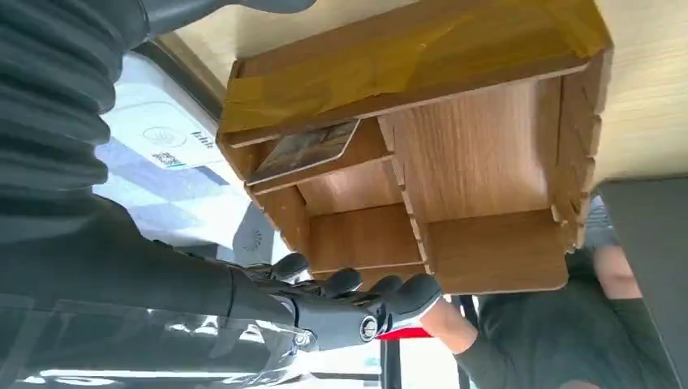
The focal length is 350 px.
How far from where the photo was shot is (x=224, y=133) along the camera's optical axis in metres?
0.214

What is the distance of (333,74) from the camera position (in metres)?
0.200

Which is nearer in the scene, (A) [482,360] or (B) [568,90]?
(B) [568,90]

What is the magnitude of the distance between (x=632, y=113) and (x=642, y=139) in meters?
0.053

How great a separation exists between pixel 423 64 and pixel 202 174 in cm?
209.0

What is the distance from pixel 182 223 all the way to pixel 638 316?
2901mm

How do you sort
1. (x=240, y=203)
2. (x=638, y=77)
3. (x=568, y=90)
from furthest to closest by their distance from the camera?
(x=240, y=203) → (x=638, y=77) → (x=568, y=90)

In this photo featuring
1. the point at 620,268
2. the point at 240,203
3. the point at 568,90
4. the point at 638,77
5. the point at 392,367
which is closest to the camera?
the point at 568,90

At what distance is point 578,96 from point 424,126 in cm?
8.7

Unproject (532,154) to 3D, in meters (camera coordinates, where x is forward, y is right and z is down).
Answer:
(0.239, 0.129, -0.029)

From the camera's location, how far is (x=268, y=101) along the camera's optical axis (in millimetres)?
212

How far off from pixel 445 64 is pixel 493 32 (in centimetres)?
2.8

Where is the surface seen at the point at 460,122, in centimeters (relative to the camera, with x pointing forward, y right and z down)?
(23.0, 7.6, -4.9)

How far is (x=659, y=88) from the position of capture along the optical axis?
260 mm

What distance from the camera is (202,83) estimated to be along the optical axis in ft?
0.847

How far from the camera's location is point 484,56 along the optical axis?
0.169 metres

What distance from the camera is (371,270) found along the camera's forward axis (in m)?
0.300

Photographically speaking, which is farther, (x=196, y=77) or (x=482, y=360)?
(x=482, y=360)

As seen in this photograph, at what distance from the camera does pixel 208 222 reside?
285.1cm

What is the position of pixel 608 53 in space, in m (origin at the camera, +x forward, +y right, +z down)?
(0.146, 0.111, -0.061)

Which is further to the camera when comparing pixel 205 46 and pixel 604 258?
pixel 604 258

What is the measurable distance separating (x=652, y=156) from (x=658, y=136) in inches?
1.63

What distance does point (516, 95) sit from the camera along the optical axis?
0.211 m
